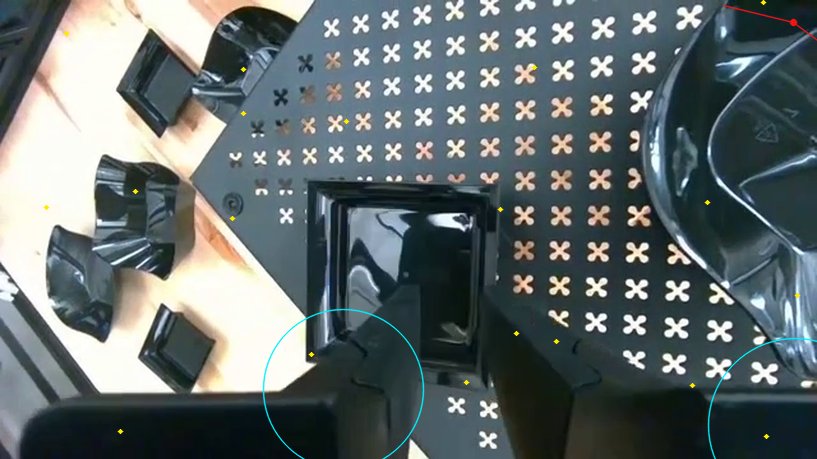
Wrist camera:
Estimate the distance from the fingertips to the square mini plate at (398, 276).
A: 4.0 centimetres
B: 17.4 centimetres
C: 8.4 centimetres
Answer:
A
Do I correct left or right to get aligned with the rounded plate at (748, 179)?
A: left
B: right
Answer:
B
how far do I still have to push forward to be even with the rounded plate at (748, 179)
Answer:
1.2 centimetres
